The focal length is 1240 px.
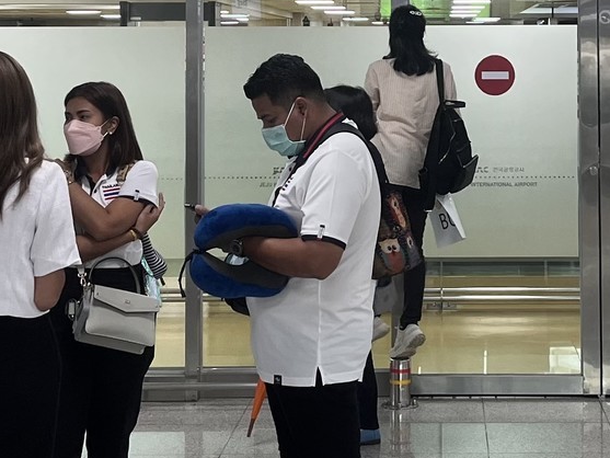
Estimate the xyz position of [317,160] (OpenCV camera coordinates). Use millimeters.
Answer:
(33, -185, 3367)

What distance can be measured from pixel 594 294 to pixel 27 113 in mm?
4772

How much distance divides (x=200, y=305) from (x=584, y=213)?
2.31 m

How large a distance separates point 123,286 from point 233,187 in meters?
3.46

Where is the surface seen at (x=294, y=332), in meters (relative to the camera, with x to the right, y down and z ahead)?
(-0.03, 0.28, 3.39)

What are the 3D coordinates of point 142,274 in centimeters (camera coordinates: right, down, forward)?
(-52, 14, 400)

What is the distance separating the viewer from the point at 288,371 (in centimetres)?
339

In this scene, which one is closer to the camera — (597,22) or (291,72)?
(291,72)

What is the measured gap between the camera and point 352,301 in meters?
3.44

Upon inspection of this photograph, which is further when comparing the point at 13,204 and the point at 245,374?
the point at 245,374

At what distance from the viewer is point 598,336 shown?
7.24 meters

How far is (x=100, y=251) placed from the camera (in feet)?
12.6

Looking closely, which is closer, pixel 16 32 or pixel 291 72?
pixel 291 72

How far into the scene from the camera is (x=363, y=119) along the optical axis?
528 cm

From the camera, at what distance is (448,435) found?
6.29 m

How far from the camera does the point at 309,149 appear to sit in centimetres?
346

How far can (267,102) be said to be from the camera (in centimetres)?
353

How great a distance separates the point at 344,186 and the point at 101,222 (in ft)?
2.69

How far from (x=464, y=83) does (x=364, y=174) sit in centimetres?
406

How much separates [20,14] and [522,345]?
3.56 meters

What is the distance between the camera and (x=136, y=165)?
12.9 feet
